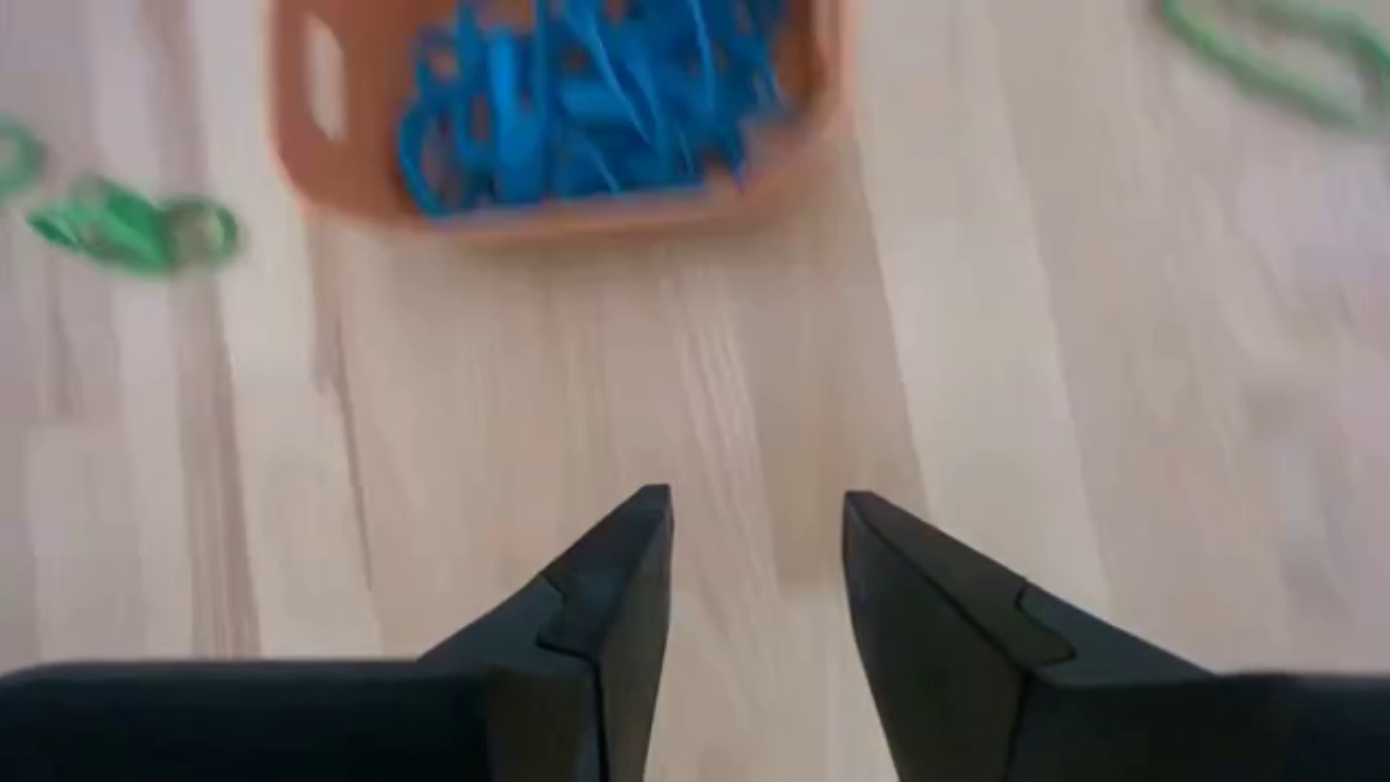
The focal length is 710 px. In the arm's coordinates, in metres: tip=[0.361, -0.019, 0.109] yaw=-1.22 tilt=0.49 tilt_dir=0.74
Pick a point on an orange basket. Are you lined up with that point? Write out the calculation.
Orange basket: pixel (339, 164)
Going straight down, the gripper lands at: (805, 487)
Gap right in the image ≈ -0.133 m
Gap up in the image ≈ 0.096 m
Image right, in the arm's axes = (cos(yaw), sin(yaw)) = (cos(-1.22), sin(-1.22)) = (0.344, -0.939)
Image up, in the arm's axes = (-sin(yaw), cos(yaw)) = (0.939, 0.344)
Move = gap right · image right + gap up · image up = -0.133 · (0.344, -0.939) + 0.096 · (0.939, 0.344) = (0.044, 0.158) m
Target = tip + move = (0.361, -0.019) + (0.044, 0.158) = (0.405, 0.139) m
Length of the move = √(0.044² + 0.158²) = 0.164 m
Lined up (within 0.02 m)? 0.164 ≥ 0.02, so no
